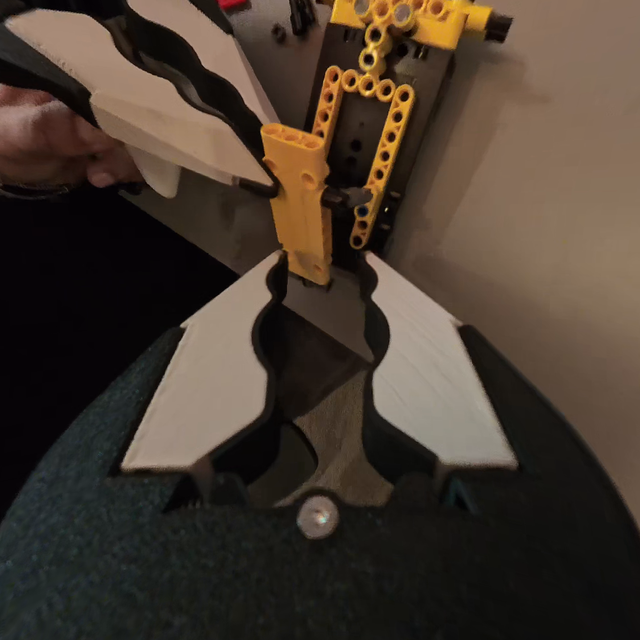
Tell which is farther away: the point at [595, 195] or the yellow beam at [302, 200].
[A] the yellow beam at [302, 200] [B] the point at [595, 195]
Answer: [B] the point at [595, 195]
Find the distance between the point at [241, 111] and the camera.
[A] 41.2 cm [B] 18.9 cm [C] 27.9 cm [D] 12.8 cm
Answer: [D] 12.8 cm
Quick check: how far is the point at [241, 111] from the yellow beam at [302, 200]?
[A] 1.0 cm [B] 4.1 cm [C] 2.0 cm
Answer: [B] 4.1 cm
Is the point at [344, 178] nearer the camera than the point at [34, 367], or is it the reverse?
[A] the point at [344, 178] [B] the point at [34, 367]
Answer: [A] the point at [344, 178]
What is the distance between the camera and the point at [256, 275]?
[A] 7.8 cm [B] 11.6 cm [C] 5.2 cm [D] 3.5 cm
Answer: [B] 11.6 cm
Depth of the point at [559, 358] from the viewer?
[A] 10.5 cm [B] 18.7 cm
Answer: [B] 18.7 cm
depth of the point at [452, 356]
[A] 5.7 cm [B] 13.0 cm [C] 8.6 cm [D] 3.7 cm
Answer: [C] 8.6 cm
